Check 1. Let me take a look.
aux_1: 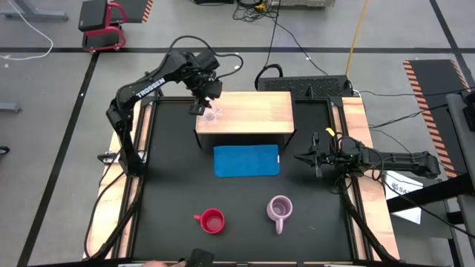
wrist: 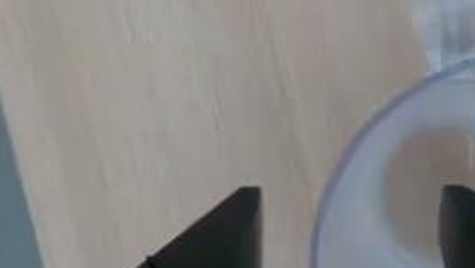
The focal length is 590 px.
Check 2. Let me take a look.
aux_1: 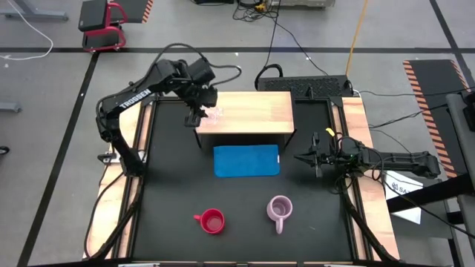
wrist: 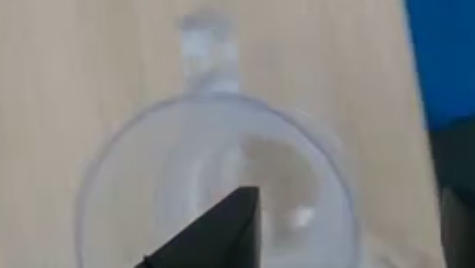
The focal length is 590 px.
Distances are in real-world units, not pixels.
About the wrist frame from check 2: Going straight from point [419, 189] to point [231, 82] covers 0.081 metres.
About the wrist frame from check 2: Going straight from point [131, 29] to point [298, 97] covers 0.071 metres.
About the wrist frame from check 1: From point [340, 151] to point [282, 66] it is 0.031 metres.
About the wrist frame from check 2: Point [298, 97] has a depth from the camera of 0.220 metres.
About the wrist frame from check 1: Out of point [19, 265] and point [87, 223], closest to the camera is point [87, 223].
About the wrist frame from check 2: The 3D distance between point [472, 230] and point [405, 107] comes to 0.127 metres.
